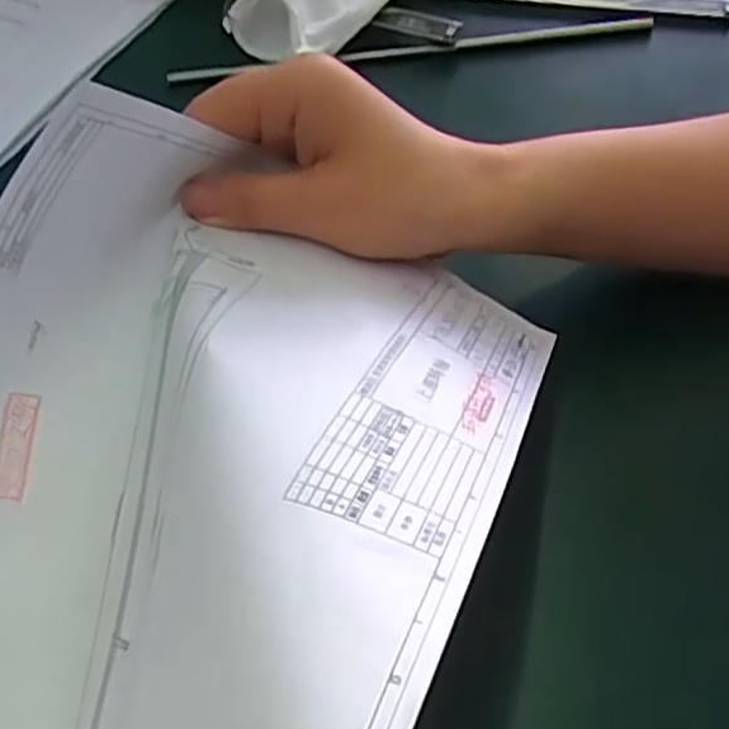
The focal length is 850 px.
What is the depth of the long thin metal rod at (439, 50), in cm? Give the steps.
Edges: (167, 78), (652, 22)
Physical size ≈ 26.9 cm
Size in pixels = √((652 - 167)² + (78 - 22)²) = 488 px
Distance = focal length × physical size / size in pixels = 850 × 26.9 / 488 = 46.9 cm
